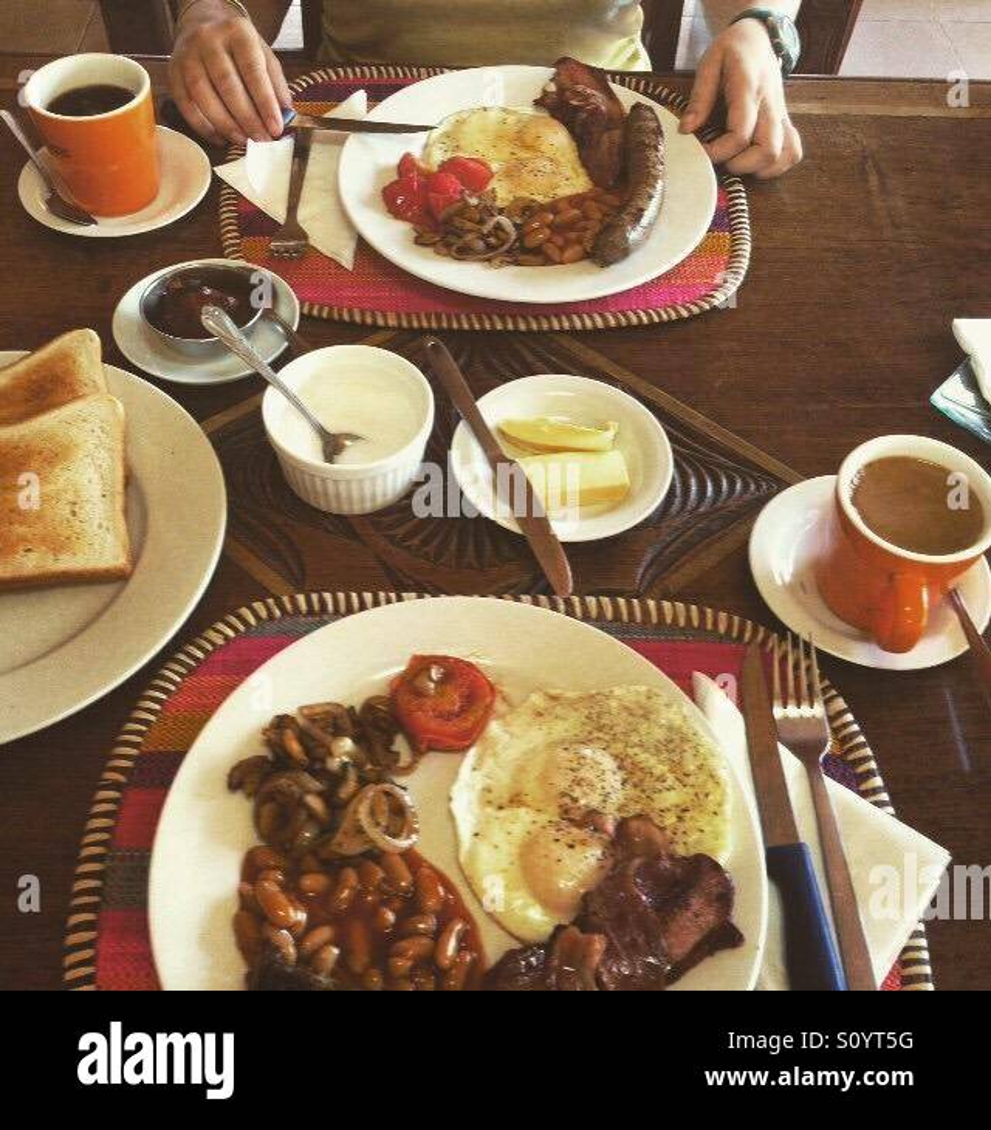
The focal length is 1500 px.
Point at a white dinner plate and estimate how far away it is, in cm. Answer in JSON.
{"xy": [358, 675], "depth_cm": 72.0}
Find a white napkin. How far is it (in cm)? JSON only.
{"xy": [866, 845], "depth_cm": 68.1}
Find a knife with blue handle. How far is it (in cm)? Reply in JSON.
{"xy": [787, 845], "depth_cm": 67.5}
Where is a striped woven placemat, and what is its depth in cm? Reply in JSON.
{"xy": [262, 636], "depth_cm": 74.4}
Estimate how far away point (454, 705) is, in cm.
70.8
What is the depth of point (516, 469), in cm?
79.8
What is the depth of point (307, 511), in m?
0.80
